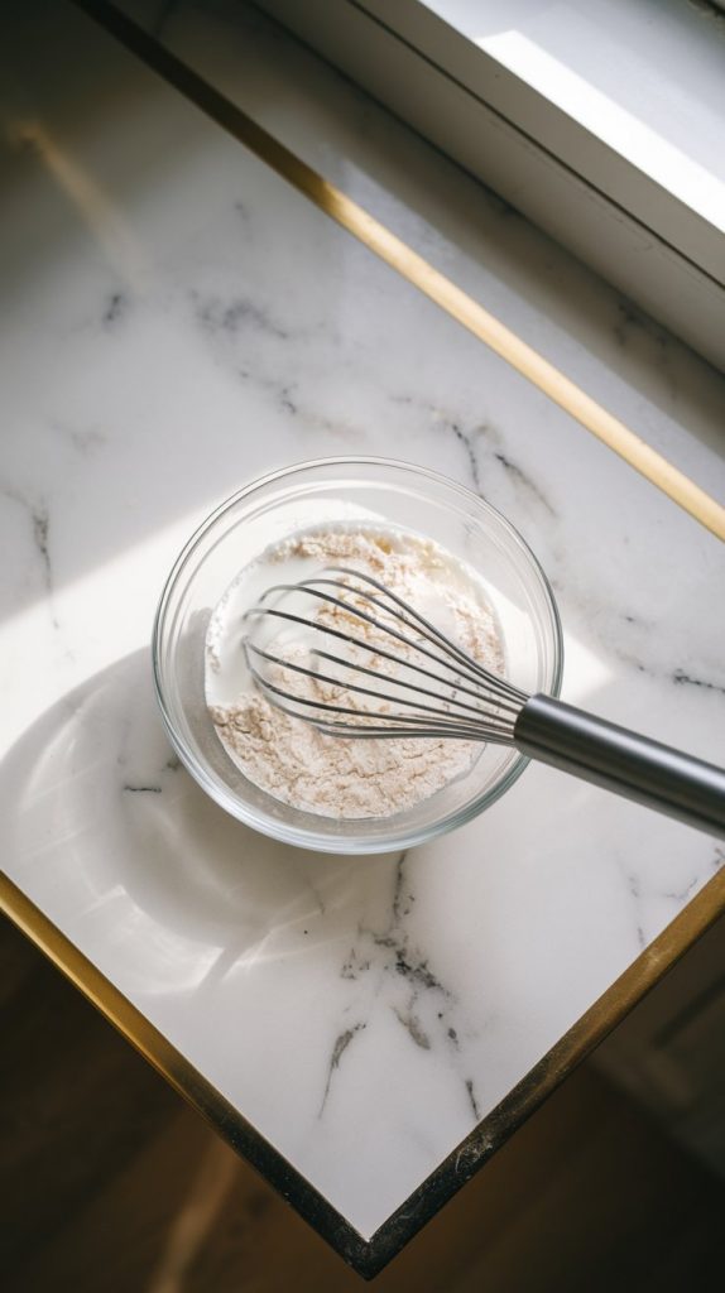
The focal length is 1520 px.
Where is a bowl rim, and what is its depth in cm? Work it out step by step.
Position in the image: (294, 830)
Opposite edges: (315, 850), (384, 458)
Size in the image = sqrt((384 - 315)^2 + (850 - 458)^2) = 398 px
Actual size ≈ 19.7 cm
Distance from the camera = focal length * actual size / size in the image = 1520 * 19.7 / 398 = 75.2 cm
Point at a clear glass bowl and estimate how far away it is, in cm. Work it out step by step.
Position in the image: (313, 508)
Opposite edges: (169, 734), (522, 539)
Size in the image = sqrt((522 - 169)^2 + (734 - 539)^2) = 403 px
Actual size ≈ 21.4 cm
Distance from the camera = focal length * actual size / size in the image = 1520 * 21.4 / 403 = 80.7 cm
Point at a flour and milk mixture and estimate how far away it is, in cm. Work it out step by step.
Position in the image: (298, 741)
Opposite edges: (288, 803), (407, 532)
Size in the image = sqrt((407 - 288)^2 + (803 - 532)^2) = 296 px
Actual size ≈ 15.1 cm
Distance from the camera = focal length * actual size / size in the image = 1520 * 15.1 / 296 = 77.5 cm
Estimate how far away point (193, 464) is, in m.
0.851
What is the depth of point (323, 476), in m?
0.828
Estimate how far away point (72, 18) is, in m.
0.952
